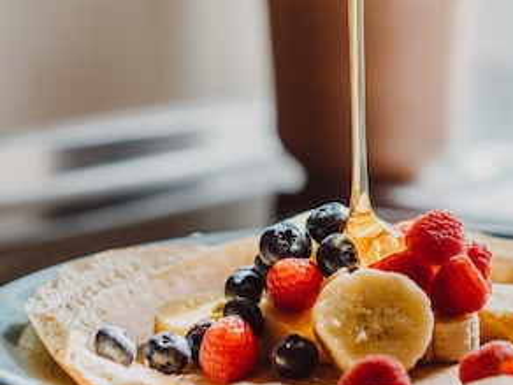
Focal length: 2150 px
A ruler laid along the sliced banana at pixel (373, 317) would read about 4.2 centimetres.
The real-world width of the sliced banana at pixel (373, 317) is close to 2.9 centimetres.
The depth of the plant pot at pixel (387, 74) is 120.5 centimetres.
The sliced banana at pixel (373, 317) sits 73.5 centimetres from the camera.
